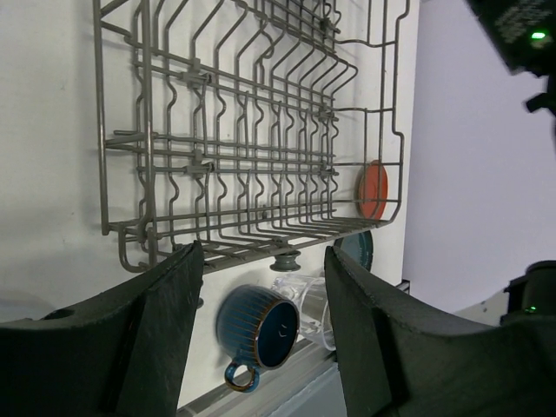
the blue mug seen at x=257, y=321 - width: 8.9 cm
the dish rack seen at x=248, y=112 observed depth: 38.0 cm
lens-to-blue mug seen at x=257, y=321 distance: 33.9 cm
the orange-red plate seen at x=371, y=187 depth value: 63.3 cm
